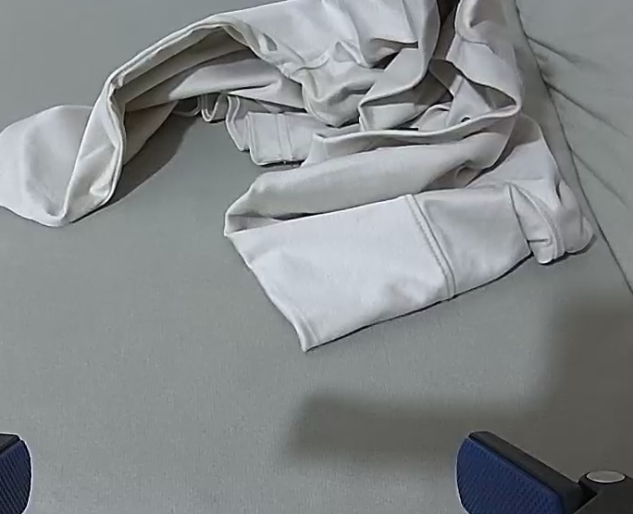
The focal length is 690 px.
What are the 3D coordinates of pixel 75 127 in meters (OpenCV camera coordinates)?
(-0.139, -0.076, 0.380)

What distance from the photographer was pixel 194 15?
496 mm

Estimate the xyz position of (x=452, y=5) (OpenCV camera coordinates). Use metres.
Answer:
(0.065, -0.118, 0.305)

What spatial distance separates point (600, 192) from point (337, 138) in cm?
17.4

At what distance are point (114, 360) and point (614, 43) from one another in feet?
1.34

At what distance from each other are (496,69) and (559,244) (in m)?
0.09

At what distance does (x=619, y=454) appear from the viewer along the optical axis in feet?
0.92

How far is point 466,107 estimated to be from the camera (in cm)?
34.7

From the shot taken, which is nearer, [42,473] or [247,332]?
[42,473]

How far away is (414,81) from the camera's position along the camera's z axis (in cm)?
33.4

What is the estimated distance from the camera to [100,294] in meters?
0.32

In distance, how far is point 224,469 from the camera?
26.6 centimetres

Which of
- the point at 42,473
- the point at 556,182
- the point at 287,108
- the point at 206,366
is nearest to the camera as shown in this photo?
the point at 42,473

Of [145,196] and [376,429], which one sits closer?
[376,429]

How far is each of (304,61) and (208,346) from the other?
0.18m

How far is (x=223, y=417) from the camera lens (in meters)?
0.28

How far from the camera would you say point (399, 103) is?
35.8 centimetres

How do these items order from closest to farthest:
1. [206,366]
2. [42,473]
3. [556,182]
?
[42,473], [206,366], [556,182]

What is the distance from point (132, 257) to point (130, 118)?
93mm

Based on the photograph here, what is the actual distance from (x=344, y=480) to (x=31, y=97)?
1.079 ft

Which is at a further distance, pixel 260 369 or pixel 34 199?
pixel 34 199

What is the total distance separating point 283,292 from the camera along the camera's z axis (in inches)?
12.76

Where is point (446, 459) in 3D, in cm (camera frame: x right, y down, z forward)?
(5.4, 8.3, 27.3)
